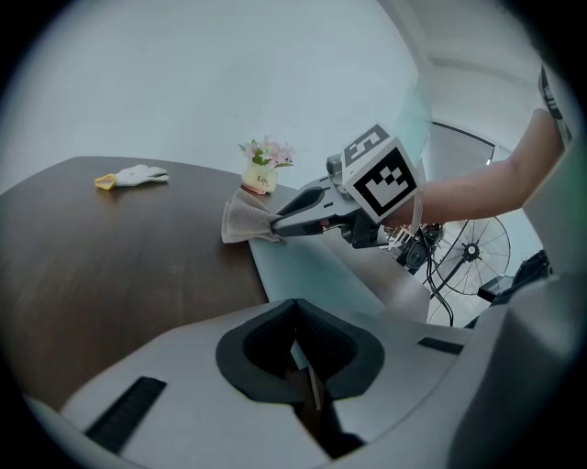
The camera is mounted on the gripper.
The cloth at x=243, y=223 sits 19 cm from the camera.
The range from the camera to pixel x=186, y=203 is 23 cm.
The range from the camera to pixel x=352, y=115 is 72 cm.
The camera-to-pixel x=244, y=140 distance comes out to 54 cm.
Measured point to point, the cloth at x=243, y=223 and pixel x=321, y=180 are 14 cm apart.
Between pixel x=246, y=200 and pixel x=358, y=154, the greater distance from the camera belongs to pixel x=246, y=200.
